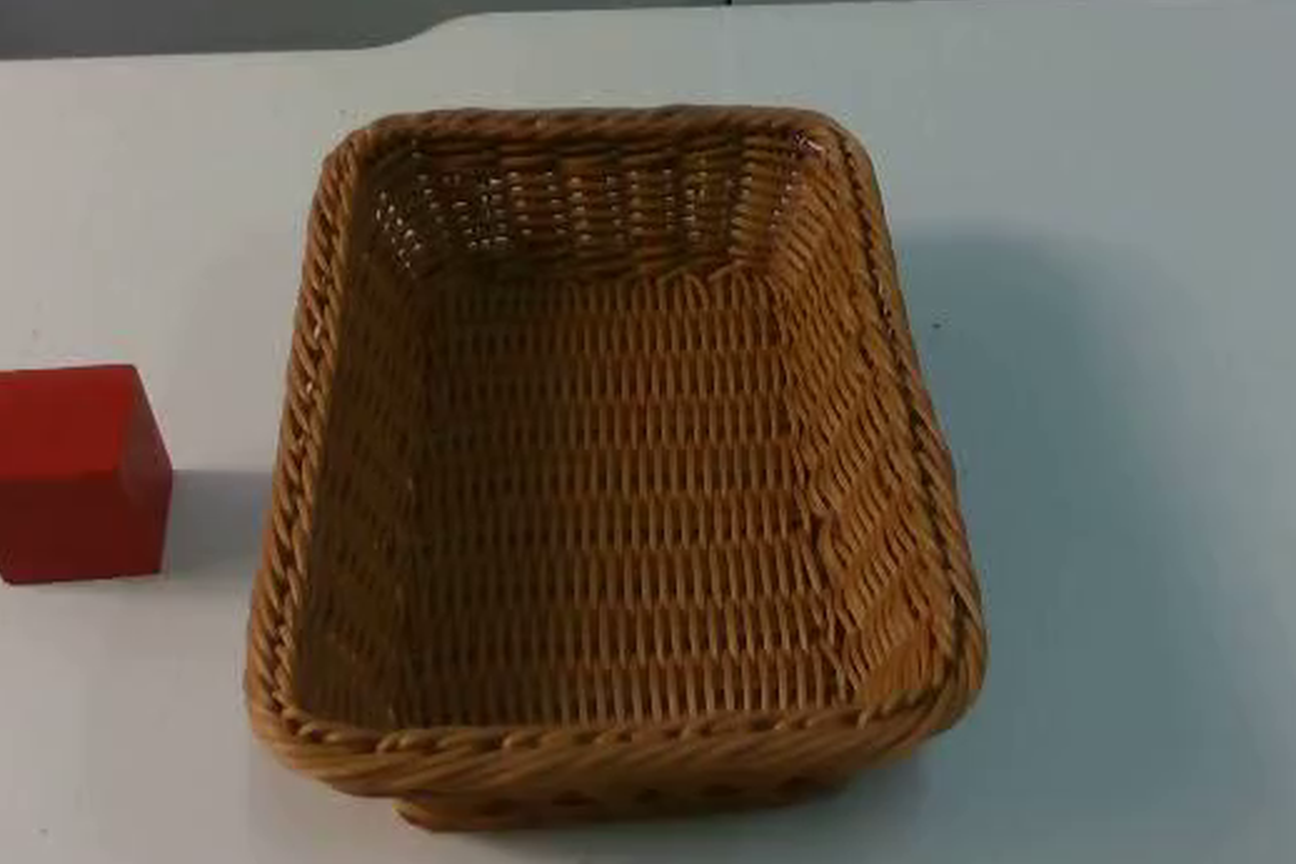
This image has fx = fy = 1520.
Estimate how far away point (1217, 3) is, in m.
0.76
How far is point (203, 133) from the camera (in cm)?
67.1
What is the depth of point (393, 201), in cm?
56.8
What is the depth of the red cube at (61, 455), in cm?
49.2
